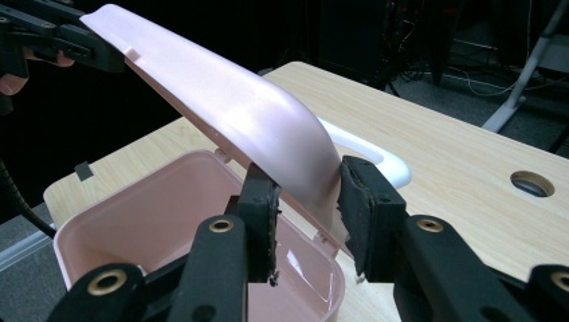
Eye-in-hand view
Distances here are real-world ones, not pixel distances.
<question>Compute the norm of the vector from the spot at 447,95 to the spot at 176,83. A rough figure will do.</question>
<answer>Approximately 188 cm.</answer>
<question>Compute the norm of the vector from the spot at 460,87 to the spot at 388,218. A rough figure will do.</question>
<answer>Approximately 199 cm.</answer>
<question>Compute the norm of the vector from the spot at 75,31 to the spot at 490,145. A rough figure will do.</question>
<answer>Approximately 54 cm.</answer>
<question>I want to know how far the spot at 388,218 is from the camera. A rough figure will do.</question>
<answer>Approximately 7 cm.</answer>
